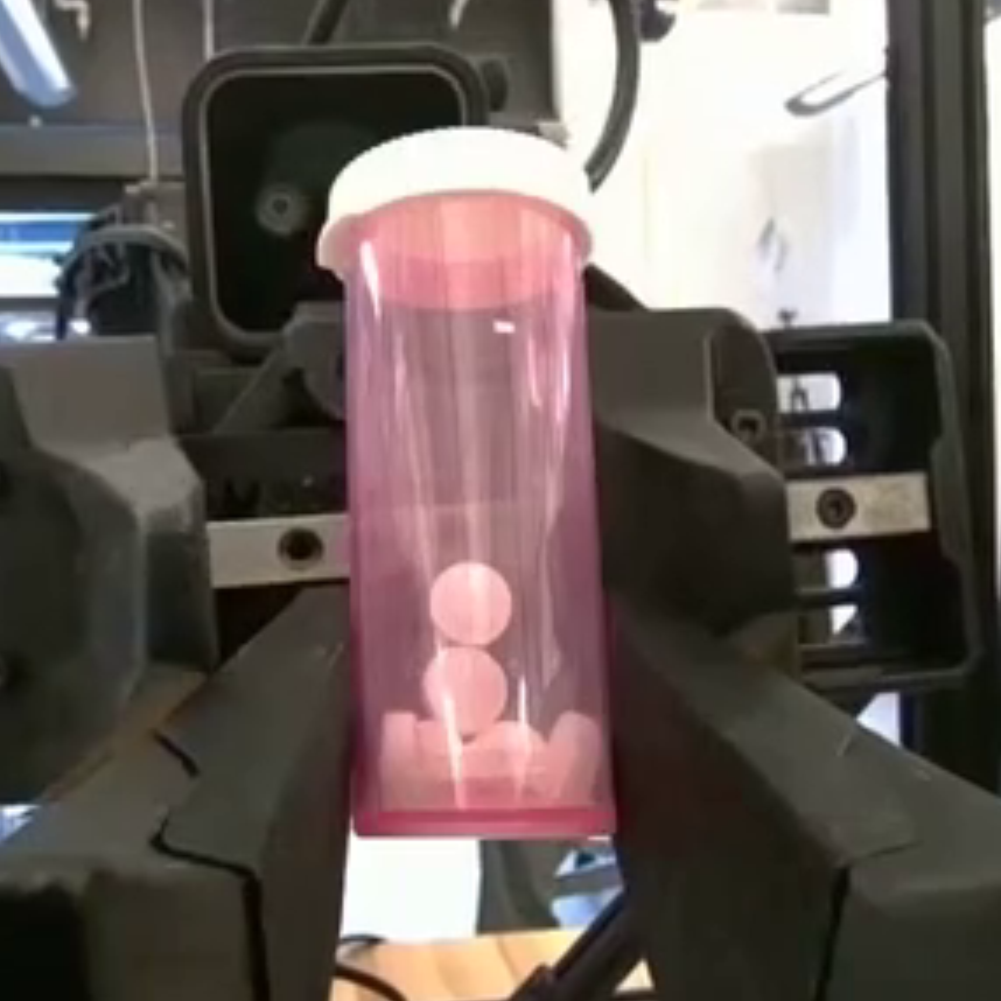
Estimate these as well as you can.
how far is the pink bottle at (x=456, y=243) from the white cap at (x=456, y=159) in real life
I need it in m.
0.008 m
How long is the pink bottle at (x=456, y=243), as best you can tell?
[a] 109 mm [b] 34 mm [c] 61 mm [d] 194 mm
[c] 61 mm
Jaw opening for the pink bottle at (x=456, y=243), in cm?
2.1 cm
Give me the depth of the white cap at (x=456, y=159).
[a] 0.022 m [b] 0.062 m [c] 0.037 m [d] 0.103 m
[d] 0.103 m
